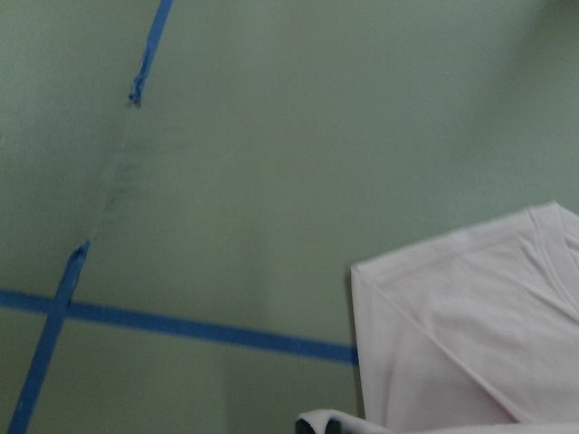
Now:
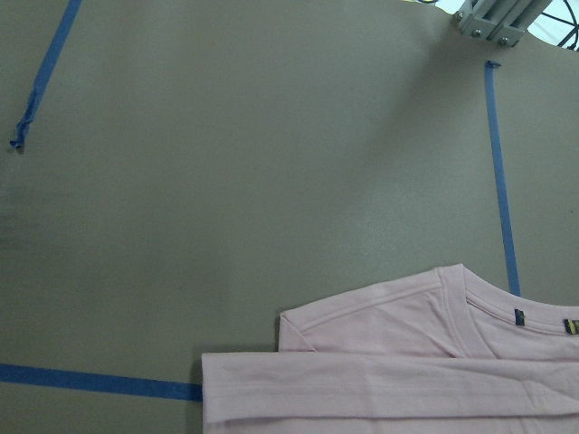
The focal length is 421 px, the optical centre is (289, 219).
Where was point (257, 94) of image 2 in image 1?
[365, 43]
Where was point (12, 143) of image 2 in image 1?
[130, 97]
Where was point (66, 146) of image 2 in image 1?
[180, 99]
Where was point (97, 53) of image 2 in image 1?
[204, 10]
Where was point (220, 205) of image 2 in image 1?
[333, 155]
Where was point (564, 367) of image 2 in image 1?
out of view
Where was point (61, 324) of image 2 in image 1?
[184, 270]
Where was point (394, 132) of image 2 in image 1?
[518, 77]
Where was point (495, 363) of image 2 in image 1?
out of view
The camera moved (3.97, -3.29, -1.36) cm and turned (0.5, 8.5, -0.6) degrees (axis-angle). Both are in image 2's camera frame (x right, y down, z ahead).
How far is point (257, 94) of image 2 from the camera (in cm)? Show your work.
Same point in image 1: (365, 43)
Lens distortion: small
With the camera's turn undone = (365, 43) rotated by (-0.5, -8.5, 0.6) degrees = (303, 50)
Shift in x = 303 - 257 = 46 px
Pixels from centre = 303 - 289 = 14 px
Depth = (focal length * move right - pixels from centre * move ahead) / shift = (421 * 3.97 - 14 * (-1.36)) / 46 = (1671.37 - (-19.04)) / 46 = 1690.41 / 46 = 36.7 cm
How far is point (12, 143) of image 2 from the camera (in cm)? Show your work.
Same point in image 1: (130, 97)
Lens distortion: small
With the camera's turn undone = (130, 97) rotated by (-0.5, -8.5, 0.6) degrees = (56, 90)
Shift in y = 90 - 143 = -53 px
Pixels from centre = 90 - 219 = -129 px
Depth = (focal length * move down - pixels from centre * move ahead) / shift = (421 * (-3.29) - (-129) * (-1.36)) / (-53) = (-1385.09 - 175.44) / (-53) = -1560.53 / (-53) = 29.4 cm
